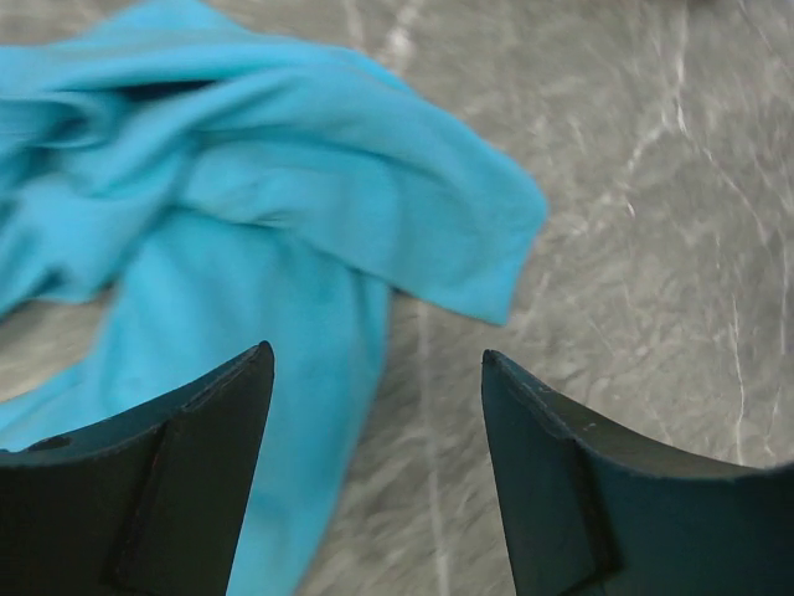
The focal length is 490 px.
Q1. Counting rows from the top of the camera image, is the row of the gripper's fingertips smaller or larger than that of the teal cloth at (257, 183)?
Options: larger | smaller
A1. larger

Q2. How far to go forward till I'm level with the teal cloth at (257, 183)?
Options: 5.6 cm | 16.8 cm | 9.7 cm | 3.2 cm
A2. 9.7 cm

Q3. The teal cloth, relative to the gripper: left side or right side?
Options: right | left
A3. left

